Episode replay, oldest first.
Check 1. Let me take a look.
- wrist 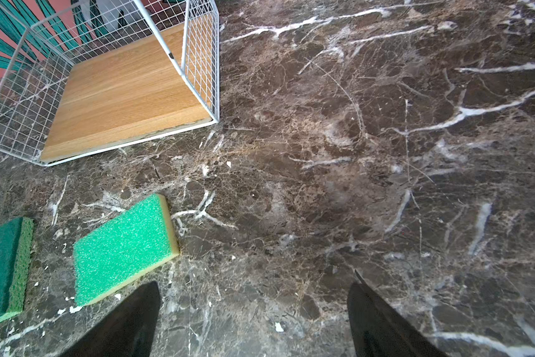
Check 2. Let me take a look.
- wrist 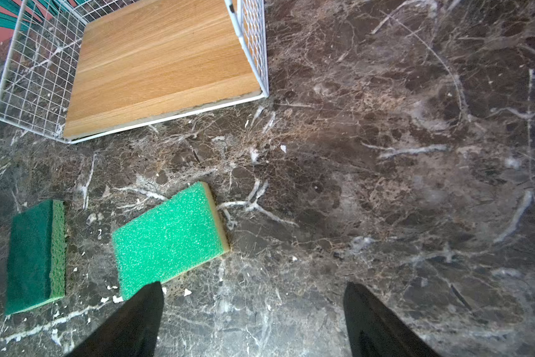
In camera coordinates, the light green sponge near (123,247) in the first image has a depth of 9.0 in.
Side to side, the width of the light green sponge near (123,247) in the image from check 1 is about 2.9 in.
